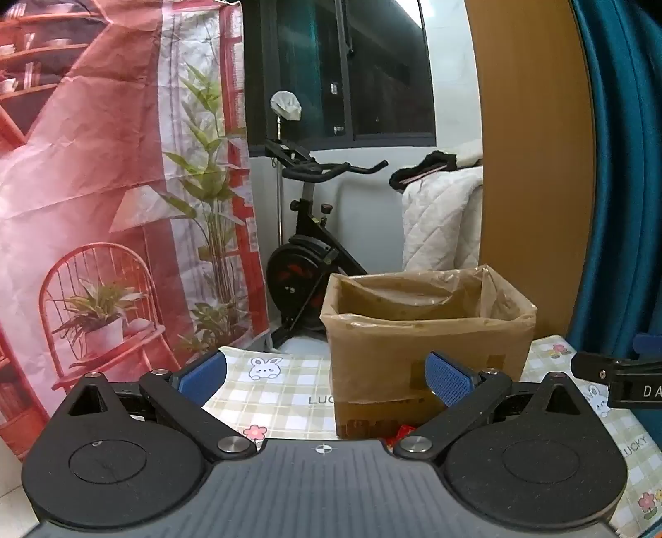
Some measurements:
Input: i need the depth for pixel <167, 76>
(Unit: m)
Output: 0.827
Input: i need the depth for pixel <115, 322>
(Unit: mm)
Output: 795
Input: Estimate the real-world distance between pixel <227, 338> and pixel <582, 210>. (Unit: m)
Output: 1.239
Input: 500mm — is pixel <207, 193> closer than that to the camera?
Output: no
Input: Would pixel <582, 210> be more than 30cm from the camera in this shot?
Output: yes
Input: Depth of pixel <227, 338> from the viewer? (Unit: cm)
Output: 112.3
